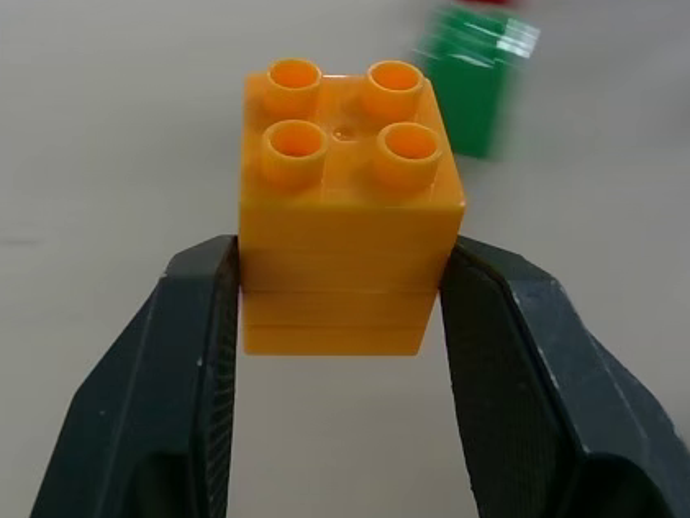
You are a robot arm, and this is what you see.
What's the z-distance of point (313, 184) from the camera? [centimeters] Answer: About 9.2cm from the camera.
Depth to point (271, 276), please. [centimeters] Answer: It's about 10.1cm away.
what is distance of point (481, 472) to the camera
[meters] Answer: Its depth is about 0.081m.
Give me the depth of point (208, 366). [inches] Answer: The camera is 2.7in from point (208, 366).
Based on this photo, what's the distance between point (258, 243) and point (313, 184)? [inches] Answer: The distance is about 0.5in.
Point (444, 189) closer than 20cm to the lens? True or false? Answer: True.
